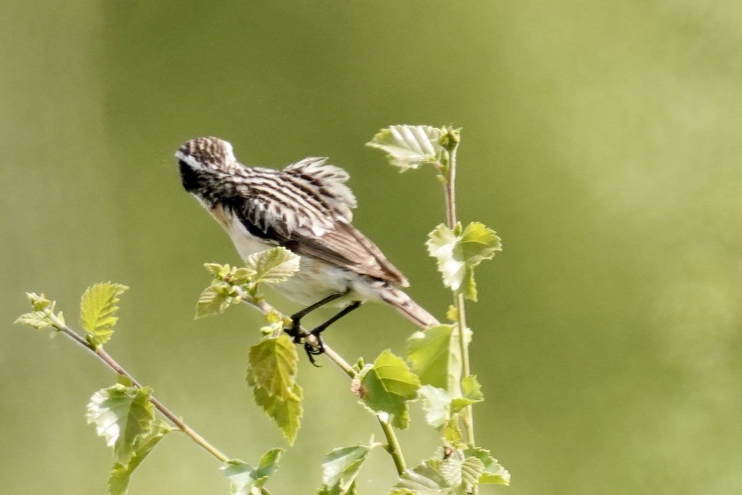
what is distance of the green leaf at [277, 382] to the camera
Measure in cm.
That's 46.1 cm.
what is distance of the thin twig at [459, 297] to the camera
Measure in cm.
That's 47.0 cm.
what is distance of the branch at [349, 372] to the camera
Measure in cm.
That's 50.2 cm.
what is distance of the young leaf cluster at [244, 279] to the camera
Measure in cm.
That's 45.9 cm.
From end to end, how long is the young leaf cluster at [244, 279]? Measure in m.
around 0.042 m
